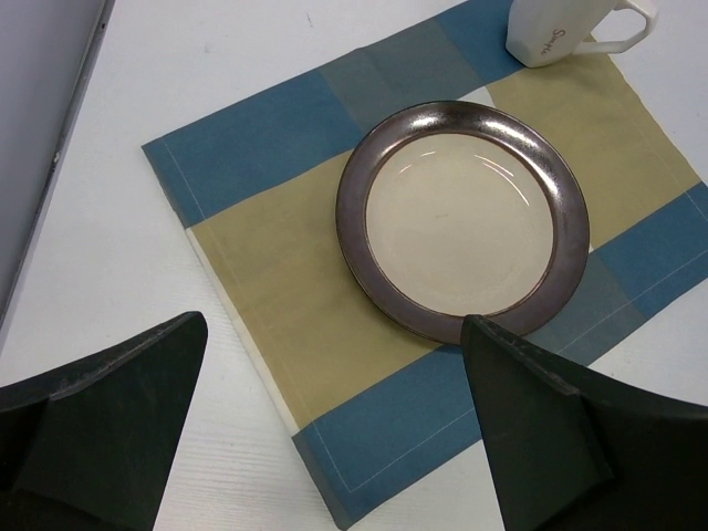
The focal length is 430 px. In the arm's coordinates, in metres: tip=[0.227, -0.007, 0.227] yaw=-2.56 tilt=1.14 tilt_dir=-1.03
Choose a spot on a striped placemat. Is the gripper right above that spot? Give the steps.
Striped placemat: at (277, 288)
Going straight down, the gripper lands at: (317, 359)
Gap right in the picture ≈ -0.035 m
Gap up in the picture ≈ 0.059 m
Picture right, in the arm's axes = (cos(yaw), sin(yaw)) = (cos(-2.56), sin(-2.56)) = (-0.836, -0.549)
Picture up, in the arm's axes = (-sin(yaw), cos(yaw)) = (0.549, -0.836)
Move = gap right * picture right + gap up * picture up = -0.035 * (-0.836, -0.549) + 0.059 * (0.549, -0.836) = (0.062, -0.030) m
New position = tip + move = (0.227, -0.007) + (0.062, -0.030) = (0.289, -0.037) m
Distance to move = sqrt(0.062^2 + (-0.030)^2) = 0.069 m
Lined up (within 0.02 m)? 0.069 >= 0.02, so no
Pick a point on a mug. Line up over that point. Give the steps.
Mug: at (554, 28)
Going straight down, the gripper lands at: (317, 359)
Gap right in the picture ≈ 0.204 m
Gap up in the picture ≈ 0.290 m
Picture right, in the arm's axes = (cos(yaw), sin(yaw)) = (cos(-2.56), sin(-2.56)) = (-0.836, -0.549)
Picture up, in the arm's axes = (-sin(yaw), cos(yaw)) = (0.549, -0.836)
Move = gap right * picture right + gap up * picture up = 0.204 * (-0.836, -0.549) + 0.290 * (0.549, -0.836) = (-0.011, -0.354) m
New position = tip + move = (0.227, -0.007) + (-0.011, -0.354) = (0.216, -0.361) m
Distance to move = sqrt((-0.011)^2 + (-0.354)^2) = 0.354 m
Lined up to begin with (within 0.02 m)? 0.354 >= 0.02, so no
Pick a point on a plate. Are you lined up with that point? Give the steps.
Plate: at (352, 210)
Going straight down, the gripper lands at: (317, 359)
Gap right in the picture ≈ 0.026 m
Gap up in the picture ≈ 0.124 m
Picture right, in the arm's axes = (cos(yaw), sin(yaw)) = (cos(-2.56), sin(-2.56)) = (-0.836, -0.549)
Picture up, in the arm's axes = (-sin(yaw), cos(yaw)) = (0.549, -0.836)
Move = gap right * picture right + gap up * picture up = 0.026 * (-0.836, -0.549) + 0.124 * (0.549, -0.836) = (0.046, -0.118) m
New position = tip + move = (0.227, -0.007) + (0.046, -0.118) = (0.273, -0.125) m
Distance to move = sqrt(0.046^2 + (-0.118)^2) = 0.127 m
Lined up (within 0.02 m)? 0.127 >= 0.02, so no
